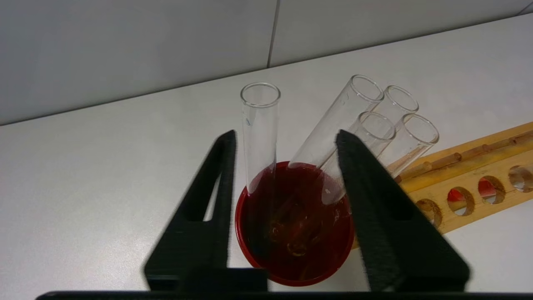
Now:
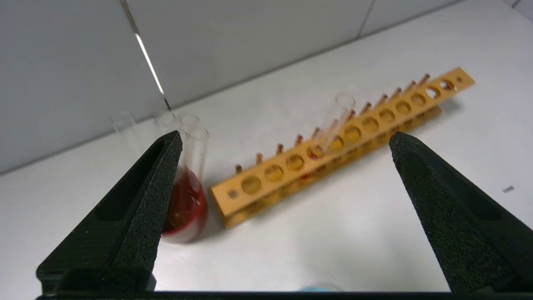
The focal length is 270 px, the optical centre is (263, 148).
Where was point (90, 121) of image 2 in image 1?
[169, 64]
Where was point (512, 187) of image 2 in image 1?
out of view
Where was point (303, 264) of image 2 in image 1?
out of view
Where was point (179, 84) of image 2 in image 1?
[297, 33]
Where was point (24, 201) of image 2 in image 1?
[70, 159]
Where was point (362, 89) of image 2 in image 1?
[525, 86]
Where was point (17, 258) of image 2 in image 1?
[58, 238]
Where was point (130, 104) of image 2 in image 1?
[227, 50]
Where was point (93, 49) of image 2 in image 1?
out of view
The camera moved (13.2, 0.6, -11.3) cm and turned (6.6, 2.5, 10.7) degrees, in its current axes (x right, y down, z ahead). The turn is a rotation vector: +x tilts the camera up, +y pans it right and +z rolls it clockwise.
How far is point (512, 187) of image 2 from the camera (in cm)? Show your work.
Same point in image 1: out of view, so can't triangulate
Depth by eye ≈ 41.4 cm
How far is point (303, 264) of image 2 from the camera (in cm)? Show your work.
Same point in image 1: out of view, so can't triangulate
Depth by eye ≈ 35.1 cm
